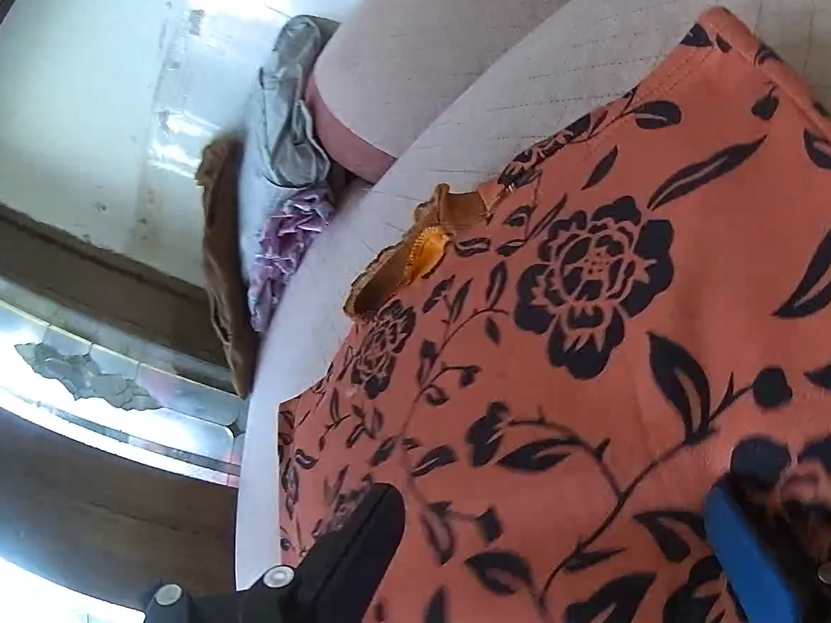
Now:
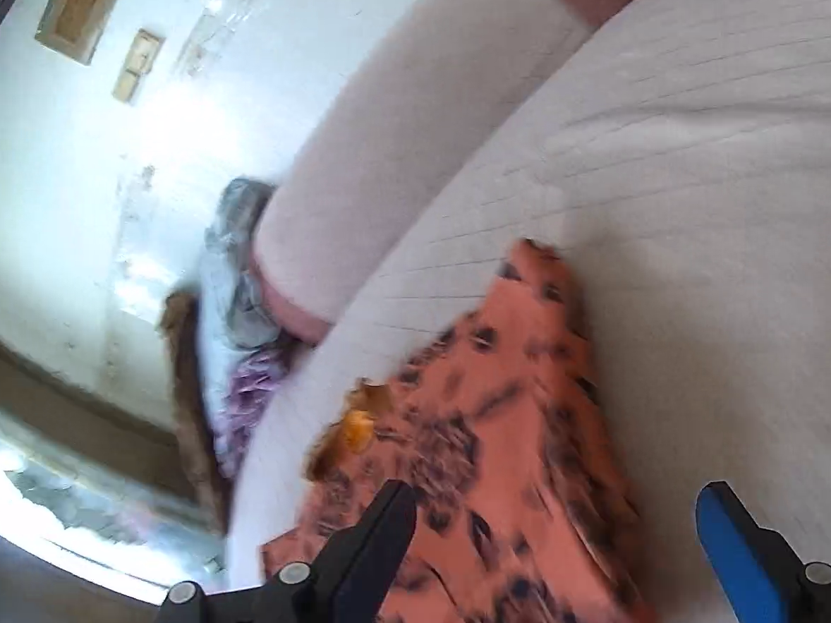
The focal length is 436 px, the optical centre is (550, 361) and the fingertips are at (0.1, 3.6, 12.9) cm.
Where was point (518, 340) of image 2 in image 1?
[717, 108]
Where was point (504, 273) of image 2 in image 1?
[688, 40]
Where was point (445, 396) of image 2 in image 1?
[583, 186]
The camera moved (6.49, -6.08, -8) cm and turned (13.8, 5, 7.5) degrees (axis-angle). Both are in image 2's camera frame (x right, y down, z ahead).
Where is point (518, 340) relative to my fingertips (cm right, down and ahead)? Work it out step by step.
Match in image 1: (717, 108)
Lens distortion: too large to triangulate
Depth by eye: about 25.2 cm
Right of the camera = (x - centre x) * depth / focal length = (518 - 550) * 25.2 / 436 = -1.8 cm
Down from the camera = (y - centre y) * depth / focal length = (340 - 361) * 25.2 / 436 = -1.2 cm
Offset = (right, down, depth) - fingertips = (-1.8, -1.2, 25.2) - (0.1, 3.6, 12.9) = (-1.9, -4.8, 12.3) cm
Between the fingers? no
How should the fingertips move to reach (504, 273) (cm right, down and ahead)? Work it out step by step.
Match in image 1: (688, 40)
Lens distortion: too large to triangulate
Depth by eye: about 28.7 cm
Right of the camera = (x - centre x) * depth / focal length = (504 - 550) * 28.7 / 436 = -3.0 cm
Down from the camera = (y - centre y) * depth / focal length = (273 - 361) * 28.7 / 436 = -5.8 cm
Offset = (right, down, depth) - fingertips = (-3.0, -5.8, 28.7) - (0.1, 3.6, 12.9) = (-3.1, -9.4, 15.8) cm
Between the fingers? no
